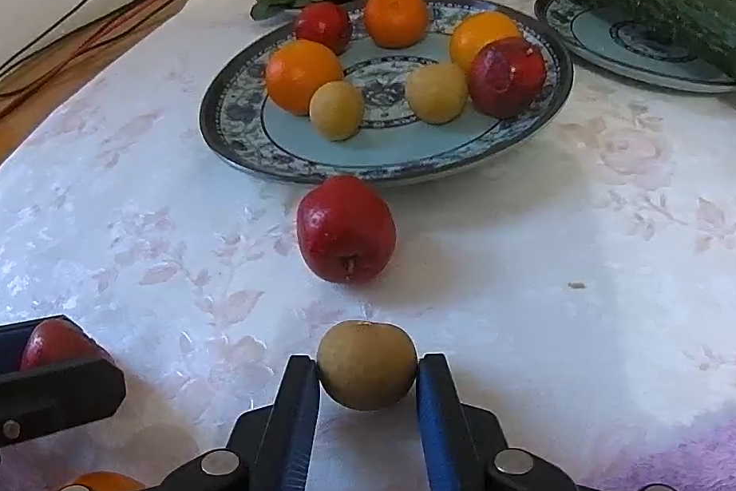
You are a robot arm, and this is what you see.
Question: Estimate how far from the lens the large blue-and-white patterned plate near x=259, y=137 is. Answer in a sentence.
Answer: Seen from the camera, the large blue-and-white patterned plate near x=259, y=137 lies at a depth of 215 millimeters.

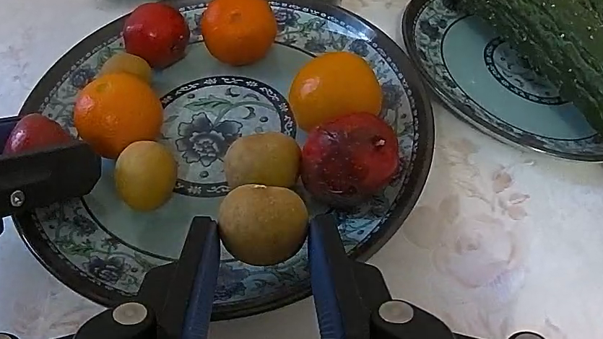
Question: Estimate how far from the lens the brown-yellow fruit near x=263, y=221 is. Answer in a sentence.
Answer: Seen from the camera, the brown-yellow fruit near x=263, y=221 lies at a depth of 113 millimeters.

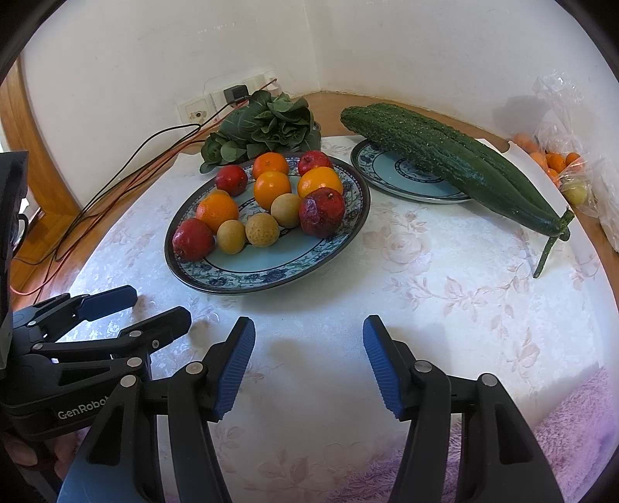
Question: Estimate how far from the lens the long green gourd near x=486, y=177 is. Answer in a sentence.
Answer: Seen from the camera, the long green gourd near x=486, y=177 lies at a depth of 132 millimeters.

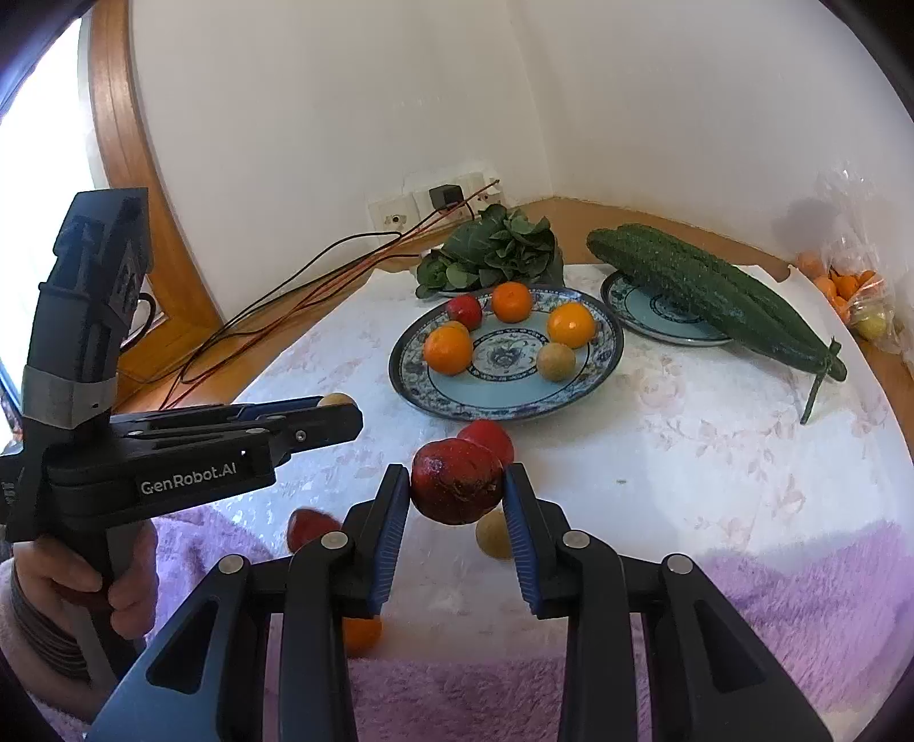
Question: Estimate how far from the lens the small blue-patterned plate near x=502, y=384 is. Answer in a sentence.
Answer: Seen from the camera, the small blue-patterned plate near x=502, y=384 lies at a depth of 239 millimeters.

